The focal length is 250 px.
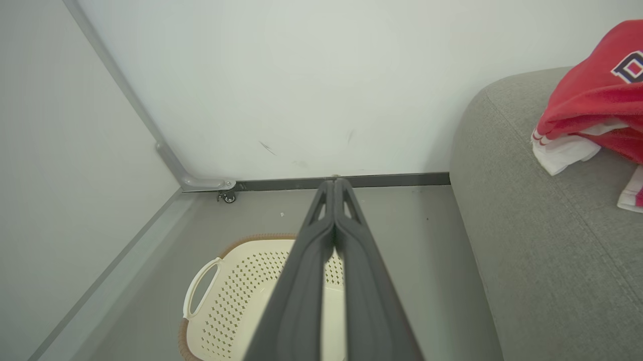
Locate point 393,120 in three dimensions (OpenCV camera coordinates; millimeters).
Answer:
(175, -144, 609)

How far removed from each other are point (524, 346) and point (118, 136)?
0.924 metres

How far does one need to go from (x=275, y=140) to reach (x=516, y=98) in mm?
557

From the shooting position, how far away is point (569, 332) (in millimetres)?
198

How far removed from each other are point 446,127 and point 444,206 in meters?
0.210

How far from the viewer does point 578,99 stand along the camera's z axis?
20.1 cm

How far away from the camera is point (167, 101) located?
27.92 inches

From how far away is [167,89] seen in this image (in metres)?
0.683

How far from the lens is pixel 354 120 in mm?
632

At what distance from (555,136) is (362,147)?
0.467 meters

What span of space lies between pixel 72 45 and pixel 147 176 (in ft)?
1.215

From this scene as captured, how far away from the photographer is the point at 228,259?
0.513m

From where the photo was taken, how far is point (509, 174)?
0.315 metres

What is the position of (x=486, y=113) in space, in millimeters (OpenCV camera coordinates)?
(270, -108, 406)

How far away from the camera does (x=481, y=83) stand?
509 millimetres

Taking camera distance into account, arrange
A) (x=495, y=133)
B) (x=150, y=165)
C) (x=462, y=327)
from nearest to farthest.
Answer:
1. (x=495, y=133)
2. (x=462, y=327)
3. (x=150, y=165)

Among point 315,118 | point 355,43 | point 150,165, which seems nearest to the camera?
point 355,43

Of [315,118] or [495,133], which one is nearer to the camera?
[495,133]

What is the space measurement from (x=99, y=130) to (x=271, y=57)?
0.484 m

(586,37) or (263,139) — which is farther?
(263,139)

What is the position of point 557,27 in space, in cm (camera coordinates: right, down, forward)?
(41.3, -26.6, 41.5)

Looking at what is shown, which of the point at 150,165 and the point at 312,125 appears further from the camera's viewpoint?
the point at 150,165

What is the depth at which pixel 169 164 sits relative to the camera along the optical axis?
81.4 cm
